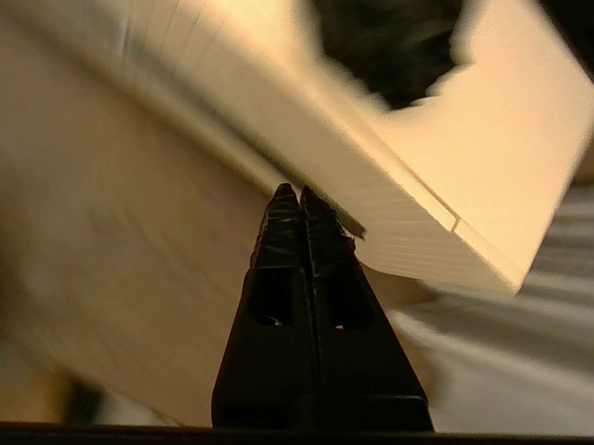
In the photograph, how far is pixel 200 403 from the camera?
736 millimetres

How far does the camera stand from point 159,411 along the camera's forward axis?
702 mm

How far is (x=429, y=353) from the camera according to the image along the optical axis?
81.2 cm

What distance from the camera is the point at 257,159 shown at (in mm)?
544

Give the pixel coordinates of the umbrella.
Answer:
[388, 49]

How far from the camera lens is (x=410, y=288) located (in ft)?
3.032

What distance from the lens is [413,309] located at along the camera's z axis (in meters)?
0.900
